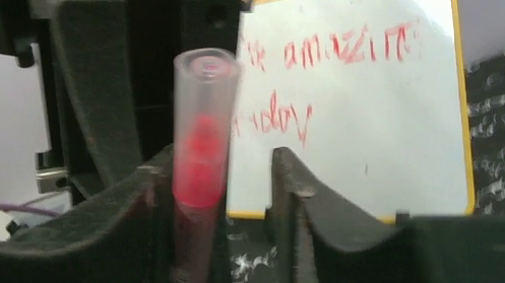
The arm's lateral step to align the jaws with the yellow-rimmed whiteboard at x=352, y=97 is 12.9 cm right.
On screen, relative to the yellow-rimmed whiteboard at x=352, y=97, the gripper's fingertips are lower.
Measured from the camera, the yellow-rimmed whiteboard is 49.4 cm away.
